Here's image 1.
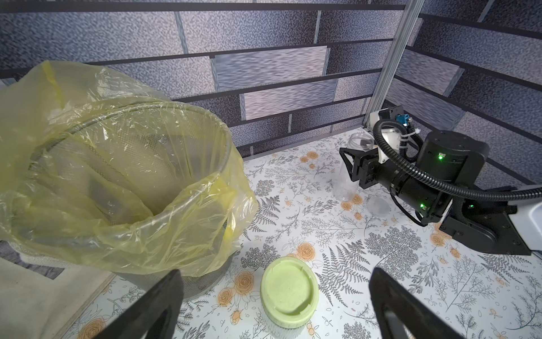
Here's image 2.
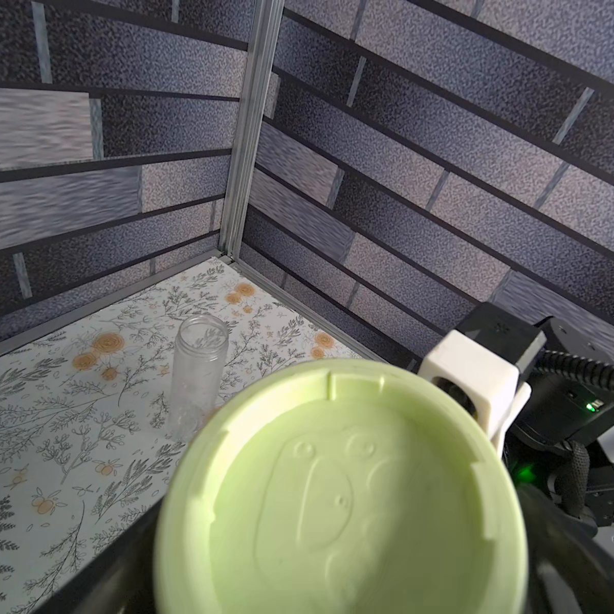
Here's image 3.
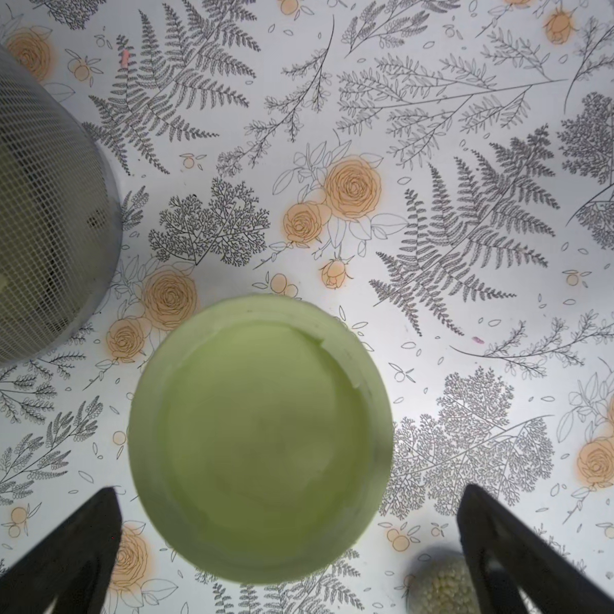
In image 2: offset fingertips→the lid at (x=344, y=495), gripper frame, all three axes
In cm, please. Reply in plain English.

Should be 0.1cm left, 1.6cm up and 1.0cm back.

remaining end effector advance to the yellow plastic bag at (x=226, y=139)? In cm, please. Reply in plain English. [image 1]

18.4cm more.

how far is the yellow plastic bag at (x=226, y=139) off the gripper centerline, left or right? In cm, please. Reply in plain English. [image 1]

About 6.4cm left.

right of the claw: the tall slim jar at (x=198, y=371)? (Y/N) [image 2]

N

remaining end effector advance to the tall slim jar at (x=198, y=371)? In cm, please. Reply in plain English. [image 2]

Roughly 24.8cm.

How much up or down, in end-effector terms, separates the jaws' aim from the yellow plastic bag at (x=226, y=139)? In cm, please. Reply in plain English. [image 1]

Jog 0.4cm up.

